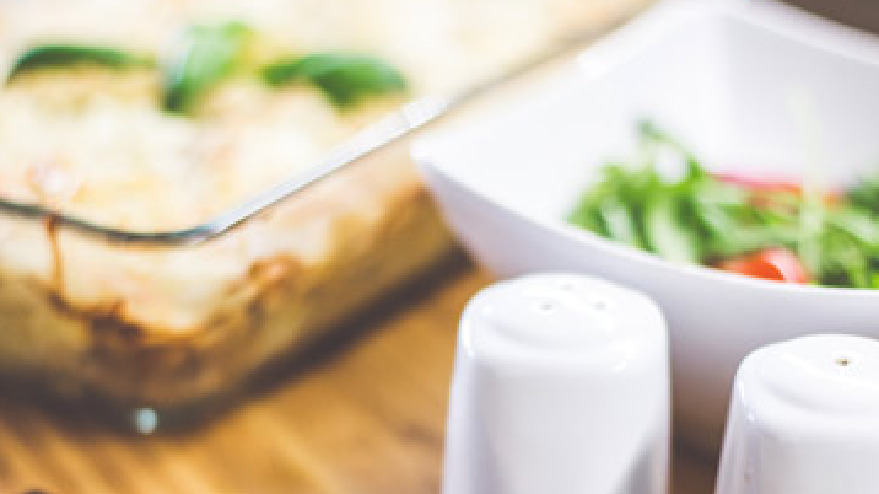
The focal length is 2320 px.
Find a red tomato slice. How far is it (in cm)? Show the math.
Location: (767, 266)
Opposite edges: (715, 261), (806, 269)
Apparent size = √((806 − 715)² + (269 − 261)²) = 91 px
Real size ≈ 2.1 cm
Depth = focal length × real size ÷ apparent size = 2320 × 2.1 ÷ 91 = 53.5 cm
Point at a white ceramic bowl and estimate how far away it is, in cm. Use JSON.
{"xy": [791, 131], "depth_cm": 63.0}
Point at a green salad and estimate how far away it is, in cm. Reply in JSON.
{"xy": [860, 217], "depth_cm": 55.3}
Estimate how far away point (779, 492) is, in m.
0.447
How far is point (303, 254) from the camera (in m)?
0.550
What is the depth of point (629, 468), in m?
0.475
